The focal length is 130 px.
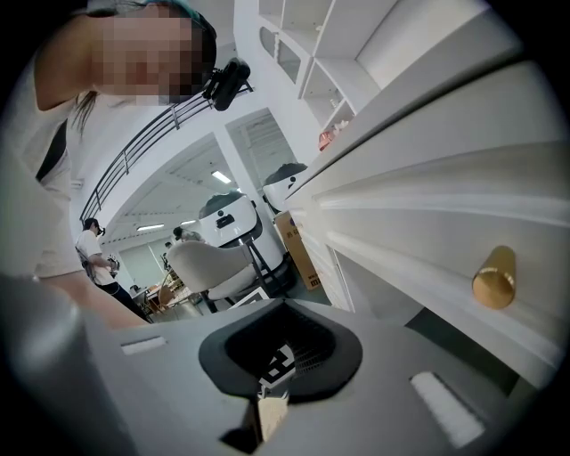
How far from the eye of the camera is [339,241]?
22.2 centimetres

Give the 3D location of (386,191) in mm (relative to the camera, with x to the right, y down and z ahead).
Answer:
(75, -28, 84)

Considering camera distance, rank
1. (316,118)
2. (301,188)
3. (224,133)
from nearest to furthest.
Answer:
(301,188) → (316,118) → (224,133)

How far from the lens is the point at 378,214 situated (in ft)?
0.339

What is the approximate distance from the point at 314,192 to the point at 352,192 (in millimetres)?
106

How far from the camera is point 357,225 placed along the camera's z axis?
0.147 meters

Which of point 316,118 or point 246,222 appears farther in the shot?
point 246,222

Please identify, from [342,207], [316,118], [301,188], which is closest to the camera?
[342,207]

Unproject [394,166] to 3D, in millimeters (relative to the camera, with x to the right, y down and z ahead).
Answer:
(69, -40, 66)

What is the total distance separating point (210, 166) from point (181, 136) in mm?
1376

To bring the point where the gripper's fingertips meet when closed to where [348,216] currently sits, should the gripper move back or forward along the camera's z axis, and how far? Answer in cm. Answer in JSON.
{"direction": "forward", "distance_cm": 5.1}

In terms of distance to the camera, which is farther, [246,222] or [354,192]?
[246,222]

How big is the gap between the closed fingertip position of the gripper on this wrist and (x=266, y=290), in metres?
0.718

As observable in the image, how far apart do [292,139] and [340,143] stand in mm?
1932

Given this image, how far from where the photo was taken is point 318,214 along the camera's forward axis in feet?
0.879

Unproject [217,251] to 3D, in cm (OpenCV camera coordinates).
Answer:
(-32.4, 10.6, 60.6)

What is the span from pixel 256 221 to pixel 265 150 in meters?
3.259

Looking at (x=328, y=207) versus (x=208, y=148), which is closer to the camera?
(x=328, y=207)

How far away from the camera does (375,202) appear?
0.332 ft

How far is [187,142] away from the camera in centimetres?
170.7

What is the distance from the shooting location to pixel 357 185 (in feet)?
0.373

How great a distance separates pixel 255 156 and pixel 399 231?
4264 millimetres

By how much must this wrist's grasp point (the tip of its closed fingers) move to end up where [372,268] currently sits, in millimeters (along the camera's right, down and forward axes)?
(118, -4, 42)

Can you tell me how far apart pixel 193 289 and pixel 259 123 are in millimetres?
3025

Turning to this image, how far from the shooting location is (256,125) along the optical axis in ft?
7.590

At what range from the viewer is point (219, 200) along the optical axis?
1123 millimetres

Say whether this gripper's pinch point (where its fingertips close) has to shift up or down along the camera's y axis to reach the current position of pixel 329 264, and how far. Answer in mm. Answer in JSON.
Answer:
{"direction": "down", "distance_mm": 46}
